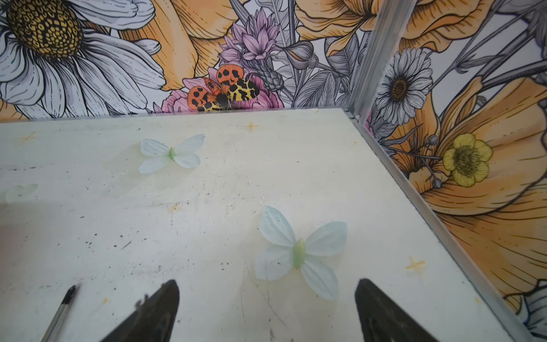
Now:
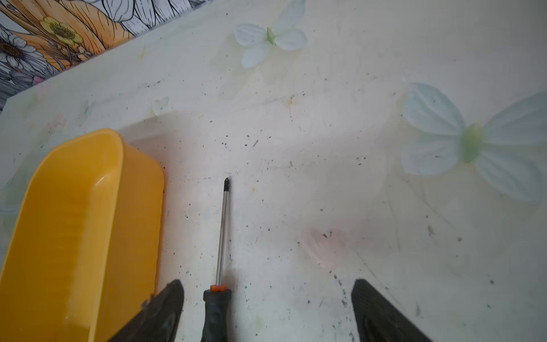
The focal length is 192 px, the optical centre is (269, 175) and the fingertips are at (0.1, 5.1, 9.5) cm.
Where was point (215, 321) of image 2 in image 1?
out of view
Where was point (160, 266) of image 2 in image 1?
out of view
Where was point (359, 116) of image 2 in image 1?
[228, 226]
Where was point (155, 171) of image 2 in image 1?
out of view
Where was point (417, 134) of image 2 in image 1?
[267, 244]
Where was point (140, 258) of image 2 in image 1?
out of view
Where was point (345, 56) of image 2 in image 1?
[225, 179]
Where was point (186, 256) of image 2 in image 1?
out of view
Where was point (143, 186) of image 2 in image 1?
out of view
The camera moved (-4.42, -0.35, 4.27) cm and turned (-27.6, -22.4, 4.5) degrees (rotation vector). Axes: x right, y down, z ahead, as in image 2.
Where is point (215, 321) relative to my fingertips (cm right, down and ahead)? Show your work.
In image 1: out of view, so can't triangulate
Depth ≈ 16.6 cm
Right of the camera ≈ -4.7 cm
Down from the camera ≈ 11.8 cm
Offset = (right, down, depth) - fingertips = (-4.7, 11.8, 16.6) - (0.1, 5.1, 9.5) = (-4.8, 6.7, 7.1) cm
Would closing now pinch that exact spot? no
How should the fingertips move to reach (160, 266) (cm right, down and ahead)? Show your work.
In image 1: out of view, so can't triangulate
Depth ≈ 21.6 cm
Right of the camera ≈ -12.3 cm
Down from the camera ≈ 9.5 cm
Offset = (right, down, depth) - fingertips = (-12.3, 9.5, 21.6) - (0.1, 5.1, 9.5) = (-12.4, 4.4, 12.1) cm
Would closing now pinch that exact spot? no
